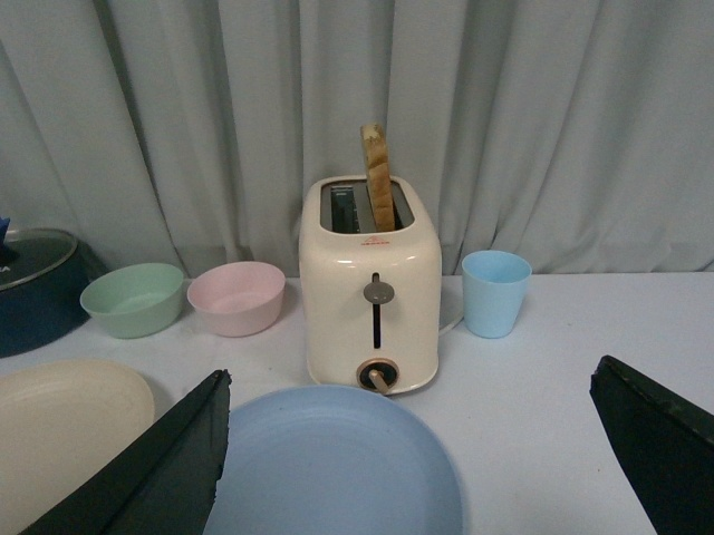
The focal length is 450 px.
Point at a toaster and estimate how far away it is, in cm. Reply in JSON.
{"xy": [370, 283], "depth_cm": 36.0}
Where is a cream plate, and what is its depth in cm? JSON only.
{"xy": [70, 412], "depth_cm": 42.4}
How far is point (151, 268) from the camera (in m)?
0.59
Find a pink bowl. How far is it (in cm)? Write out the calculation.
Pixel: (237, 298)
Opposite edges: (187, 299), (281, 299)
Size in pixels = 281 - 187 = 94 px
Physical size ~ 11.1 cm
Distance = focal length * physical size / size in pixels = 450 * 11.1 / 94 = 53.1 cm
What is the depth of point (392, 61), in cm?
46.1
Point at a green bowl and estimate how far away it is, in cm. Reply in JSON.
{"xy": [137, 289], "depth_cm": 58.7}
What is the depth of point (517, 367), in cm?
48.0
